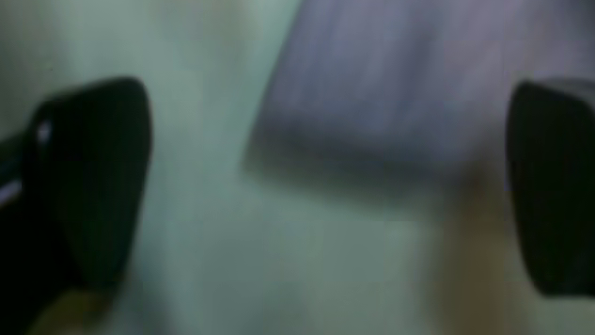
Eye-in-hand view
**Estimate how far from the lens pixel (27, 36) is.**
About 14.2 cm

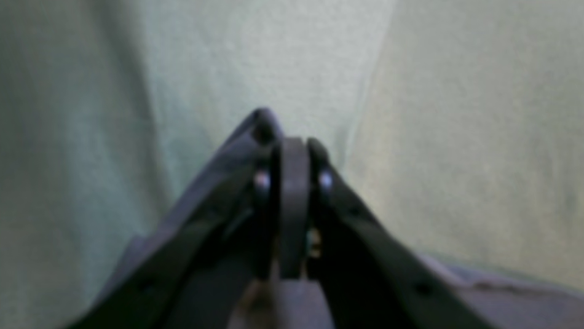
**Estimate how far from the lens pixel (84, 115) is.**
About 13.8 cm

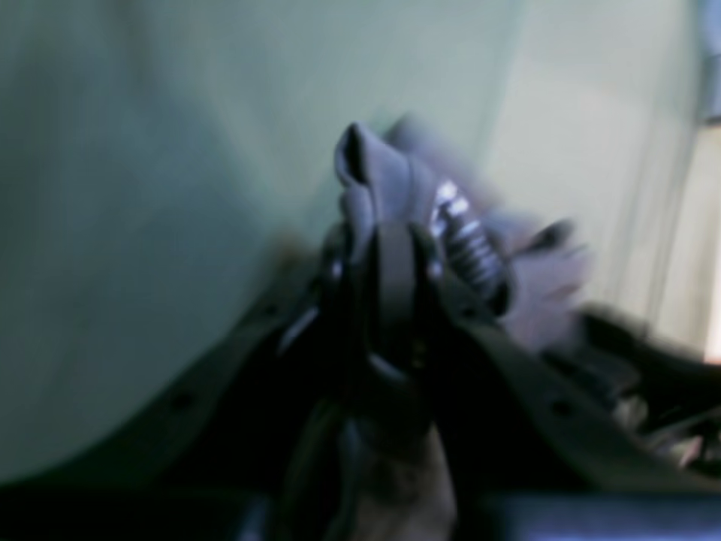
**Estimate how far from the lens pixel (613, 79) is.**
About 38.3 cm

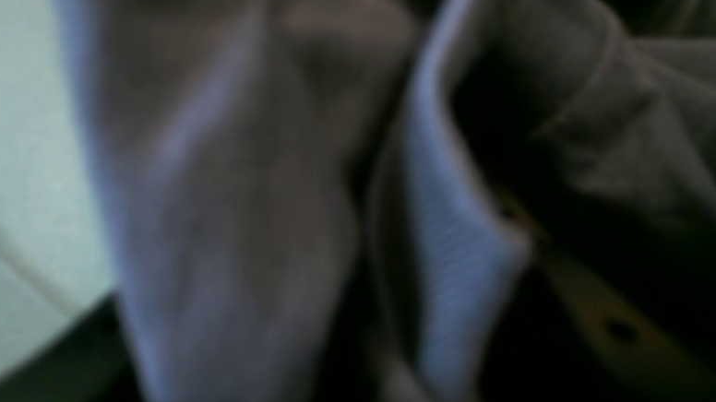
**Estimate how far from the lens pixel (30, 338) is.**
About 18.9 cm

